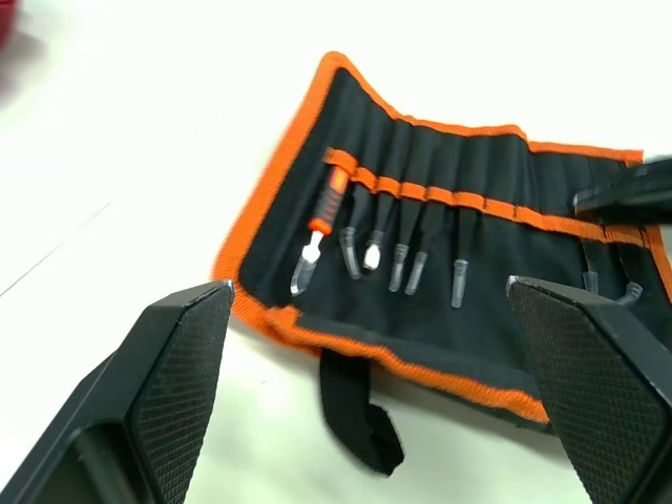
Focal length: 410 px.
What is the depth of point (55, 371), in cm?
16.4
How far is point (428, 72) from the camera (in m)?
0.297
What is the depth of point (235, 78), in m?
0.288
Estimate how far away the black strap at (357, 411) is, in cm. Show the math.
True size ≈ 1.9 cm
Opposite edges: (328, 423), (375, 405)
Size in the image = √((375 − 328)² + (423 − 405)²) = 50 px
Distance from the camera = focal length × true size / size in the image = 410 × 1.9 / 50 = 15.6 cm
